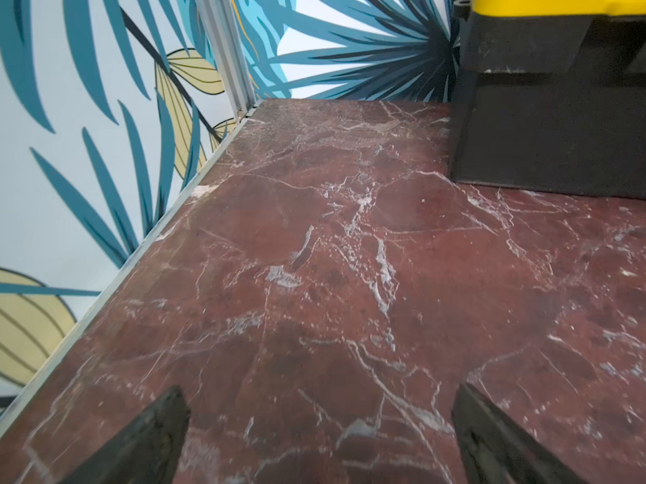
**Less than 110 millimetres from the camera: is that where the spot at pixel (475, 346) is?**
Nope.

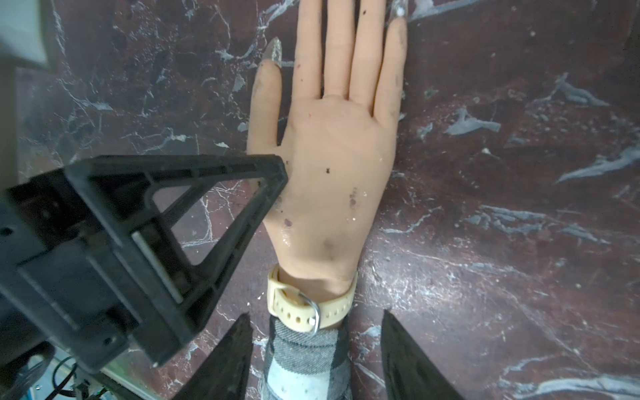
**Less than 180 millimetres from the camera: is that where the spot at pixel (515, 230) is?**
Yep.

